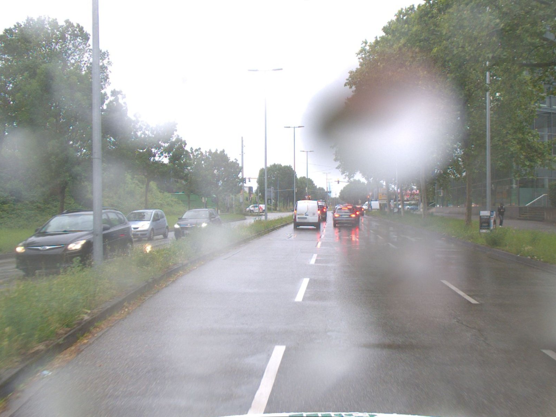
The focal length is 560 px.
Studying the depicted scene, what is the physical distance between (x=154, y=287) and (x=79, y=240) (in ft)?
15.3

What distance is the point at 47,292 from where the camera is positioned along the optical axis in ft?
21.9

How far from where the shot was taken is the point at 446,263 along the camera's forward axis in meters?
15.0

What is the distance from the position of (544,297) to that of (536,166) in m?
19.8

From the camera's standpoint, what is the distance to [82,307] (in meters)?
6.82

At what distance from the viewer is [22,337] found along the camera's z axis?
540 cm

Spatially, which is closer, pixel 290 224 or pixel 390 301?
pixel 390 301

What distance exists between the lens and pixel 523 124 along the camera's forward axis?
90.9ft

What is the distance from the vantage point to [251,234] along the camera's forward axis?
25585 mm

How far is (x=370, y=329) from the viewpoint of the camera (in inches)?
281

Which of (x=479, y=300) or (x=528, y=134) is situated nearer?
(x=479, y=300)

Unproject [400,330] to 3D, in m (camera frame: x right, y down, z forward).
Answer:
(1.56, 1.49, 7.08)

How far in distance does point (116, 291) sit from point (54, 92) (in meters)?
25.7

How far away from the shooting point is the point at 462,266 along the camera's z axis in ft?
48.0

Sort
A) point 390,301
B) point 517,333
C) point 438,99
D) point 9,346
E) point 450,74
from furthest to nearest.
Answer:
point 438,99
point 450,74
point 390,301
point 517,333
point 9,346

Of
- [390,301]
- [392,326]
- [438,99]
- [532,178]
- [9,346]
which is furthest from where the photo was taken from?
[438,99]

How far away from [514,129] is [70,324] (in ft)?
81.7

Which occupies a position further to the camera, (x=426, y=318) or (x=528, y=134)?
(x=528, y=134)

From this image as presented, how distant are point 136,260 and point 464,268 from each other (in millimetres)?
8073

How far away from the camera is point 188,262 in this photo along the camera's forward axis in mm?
13901

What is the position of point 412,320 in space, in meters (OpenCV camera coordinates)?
(1.84, 1.47, 7.61)

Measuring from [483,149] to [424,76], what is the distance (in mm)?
11245

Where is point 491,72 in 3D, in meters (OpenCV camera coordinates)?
(6.17, -3.76, 15.91)
